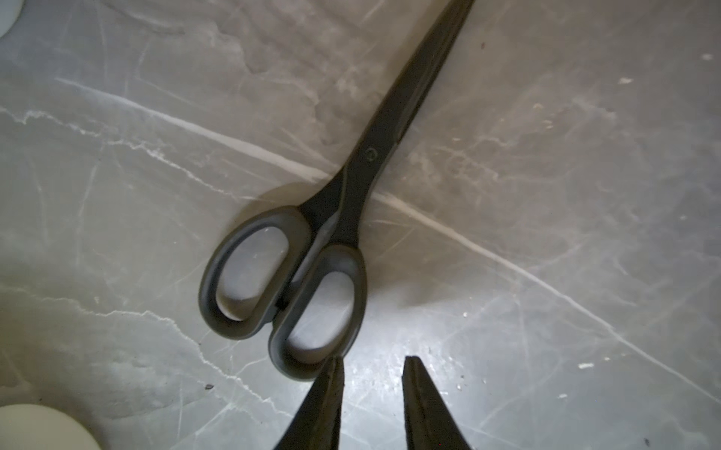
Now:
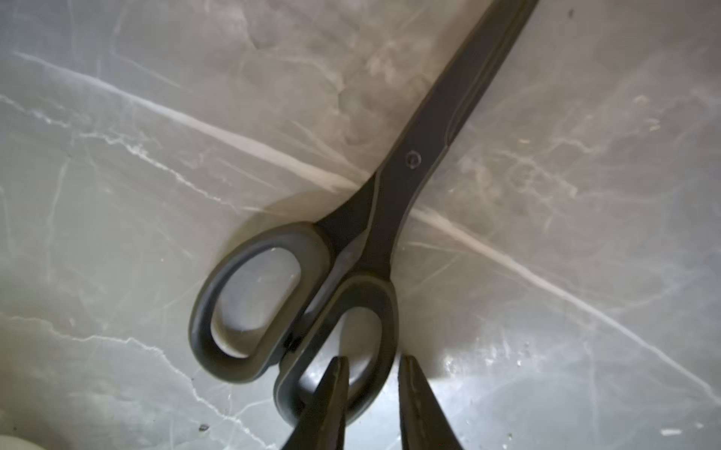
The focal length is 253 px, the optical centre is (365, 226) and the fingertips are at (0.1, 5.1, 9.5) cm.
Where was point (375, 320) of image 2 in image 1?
[349, 282]
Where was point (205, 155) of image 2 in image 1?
[211, 156]
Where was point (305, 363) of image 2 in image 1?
[294, 320]
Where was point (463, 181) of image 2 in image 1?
[412, 170]
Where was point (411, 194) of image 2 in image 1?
[370, 181]
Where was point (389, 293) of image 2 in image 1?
[359, 260]
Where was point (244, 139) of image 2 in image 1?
[242, 143]
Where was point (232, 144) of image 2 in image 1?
[232, 147]
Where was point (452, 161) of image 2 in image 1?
[403, 156]
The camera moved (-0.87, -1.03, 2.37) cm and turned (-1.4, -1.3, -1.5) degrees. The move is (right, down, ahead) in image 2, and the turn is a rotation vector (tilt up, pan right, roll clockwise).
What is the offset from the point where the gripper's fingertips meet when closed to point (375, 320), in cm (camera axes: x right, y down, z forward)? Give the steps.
Same point in image 1: (349, 282)
Lens distortion: small
Without the rotation = (349, 282) rotated by (1.4, 1.3, 1.5) degrees = (353, 275)
Disparity in y = 275 - 320 = -45 px
Pixels from centre = 275 - 226 = 49 px
Depth = (focal length * move down - pixels from centre * move ahead) / disparity = (253 * (-1.03) - 49 * 2.37) / (-45) = (-260.59 - 116.13) / (-45) = -376.72 / (-45) = 8.4 cm
Right of the camera ~ 0.3 cm
Down from the camera ~ 2.9 cm
From the fingertips = (right, down, depth) - fingertips = (0.3, 2.9, 8.4) - (0.1, 5.1, 9.5) = (0.2, -2.2, -1.1) cm
If I closed now, would that point be between the fingertips? no
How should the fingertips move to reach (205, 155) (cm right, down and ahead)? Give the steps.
Same point in image 1: (211, 156)
Lens distortion: small
Without the rotation = (211, 156) rotated by (1.4, 1.3, 1.5) degrees = (220, 146)
Disparity in x = 220 - 205 = 15 px
Pixels from centre = 220 - 365 = -145 px
Depth = (focal length * move right - pixels from centre * move ahead) / disparity = (253 * (-0.87) - (-145) * 2.37) / 15 = (-220.11 - (-343.65)) / 15 = 123.54 / 15 = 8.2 cm
Right of the camera ~ -5.2 cm
Down from the camera ~ -2.1 cm
From the fingertips = (right, down, depth) - fingertips = (-5.2, -2.1, 8.2) - (0.1, 5.1, 9.5) = (-5.3, -7.2, -1.3) cm
If I closed now, would that point be between the fingertips? no
